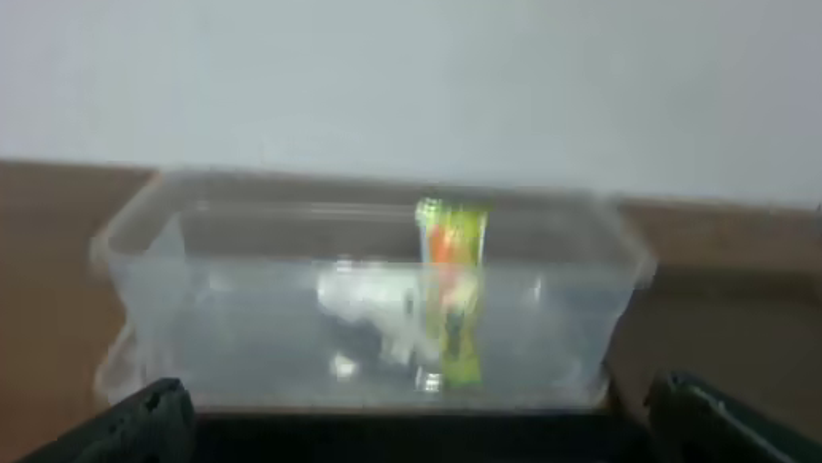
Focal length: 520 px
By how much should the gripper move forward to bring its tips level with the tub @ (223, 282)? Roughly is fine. 16 cm.
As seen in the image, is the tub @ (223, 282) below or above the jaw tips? Above.
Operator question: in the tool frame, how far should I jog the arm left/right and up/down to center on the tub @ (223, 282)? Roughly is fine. 10 cm left, then 8 cm down.
